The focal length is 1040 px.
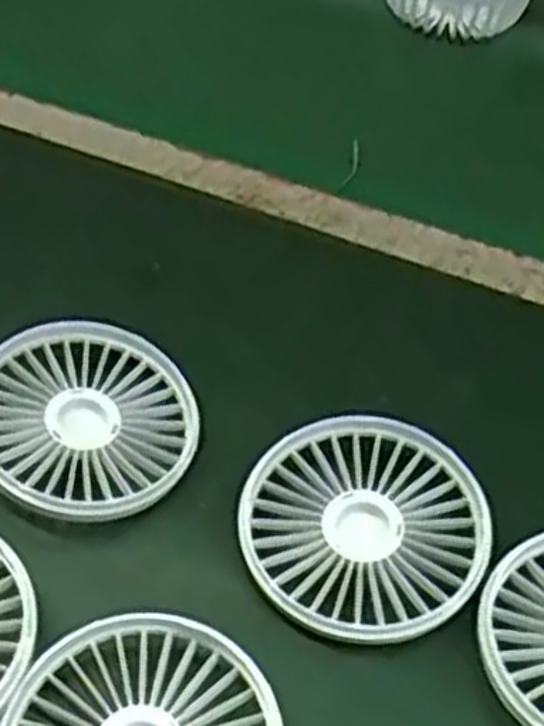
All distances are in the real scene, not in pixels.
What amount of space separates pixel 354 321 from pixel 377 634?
0.154 m

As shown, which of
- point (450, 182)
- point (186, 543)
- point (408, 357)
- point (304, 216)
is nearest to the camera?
point (186, 543)

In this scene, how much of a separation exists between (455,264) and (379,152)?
21.5 centimetres

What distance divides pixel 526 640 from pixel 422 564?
0.141 feet

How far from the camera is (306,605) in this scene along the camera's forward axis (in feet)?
1.185

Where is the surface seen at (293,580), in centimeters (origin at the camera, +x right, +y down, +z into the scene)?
(0.8, 7.8, 36.7)

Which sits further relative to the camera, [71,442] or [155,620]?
[71,442]

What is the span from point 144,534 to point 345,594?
0.255 feet

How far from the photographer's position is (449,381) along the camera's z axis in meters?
0.446

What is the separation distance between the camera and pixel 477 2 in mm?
617

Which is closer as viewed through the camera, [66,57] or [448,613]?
[448,613]

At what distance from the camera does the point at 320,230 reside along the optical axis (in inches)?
19.81

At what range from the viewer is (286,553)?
374 mm

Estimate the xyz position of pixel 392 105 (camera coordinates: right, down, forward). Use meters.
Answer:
(0.075, -0.160, 0.665)

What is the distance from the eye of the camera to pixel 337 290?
47.1cm

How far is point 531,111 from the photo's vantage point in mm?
662

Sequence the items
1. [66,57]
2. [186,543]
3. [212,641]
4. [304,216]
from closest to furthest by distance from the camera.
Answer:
[212,641]
[186,543]
[304,216]
[66,57]

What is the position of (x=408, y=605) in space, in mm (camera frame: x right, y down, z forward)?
(47, 84, 358)

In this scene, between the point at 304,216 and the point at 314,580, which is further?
the point at 304,216

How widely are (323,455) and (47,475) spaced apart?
106 mm

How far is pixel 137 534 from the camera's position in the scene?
1.248 ft

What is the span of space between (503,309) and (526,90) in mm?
236

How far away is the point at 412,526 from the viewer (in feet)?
1.243
